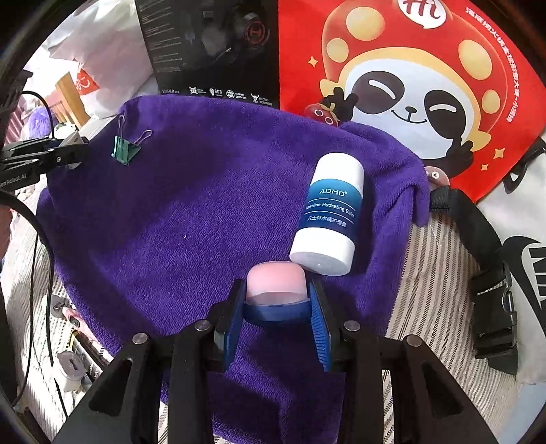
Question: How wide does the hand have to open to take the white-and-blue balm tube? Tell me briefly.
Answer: About 3.3 centimetres.

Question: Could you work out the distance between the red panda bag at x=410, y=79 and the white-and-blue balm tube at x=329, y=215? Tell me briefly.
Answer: 11.7 centimetres

